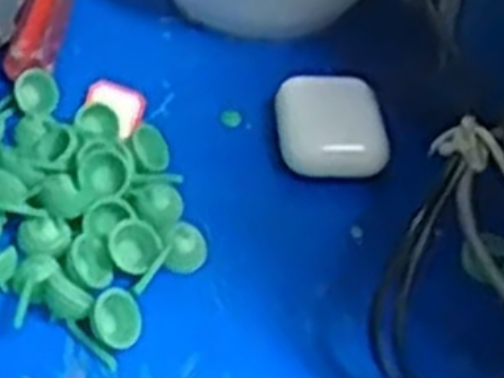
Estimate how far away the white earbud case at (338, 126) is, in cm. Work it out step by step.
Edge pixels: (276, 128), (386, 128)
True span ≈ 4.5 cm
Apparent span = 386 − 276 = 110 px
Focal length ≈ 1220 px
Depth = focal length × true span / apparent span = 1220 × 4.5 / 110 = 49.9 cm
